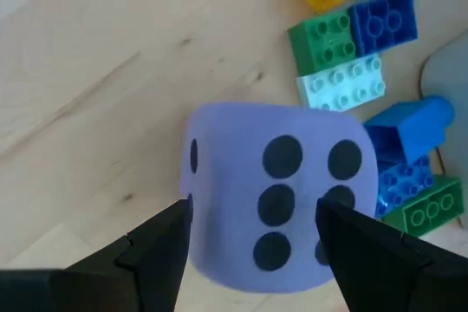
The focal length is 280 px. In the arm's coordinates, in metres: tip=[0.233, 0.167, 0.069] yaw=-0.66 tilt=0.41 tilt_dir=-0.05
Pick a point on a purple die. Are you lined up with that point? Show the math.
Purple die: pixel (280, 204)
Spot straight below the gripper: (251, 207)
Error right in the image: about 0.008 m
Error up in the image: about 0.003 m
Image right, in the arm's axes = (cos(yaw), sin(yaw)) = (cos(-0.66), sin(-0.66)) = (0.790, -0.613)
Image up, in the arm's axes = (-sin(yaw), cos(yaw)) = (0.613, 0.790)
Move = error right * image right + error up * image up = 0.008 * (0.790, -0.613) + 0.003 * (0.613, 0.790) = (0.008, -0.003) m
New position = tip + move = (0.233, 0.167) + (0.008, -0.003) = (0.241, 0.164) m
Distance to move = sqrt(0.008^2 + (-0.003)^2) = 0.009 m
Lined up (within 0.02 m)? 0.009 < 0.02, so yes
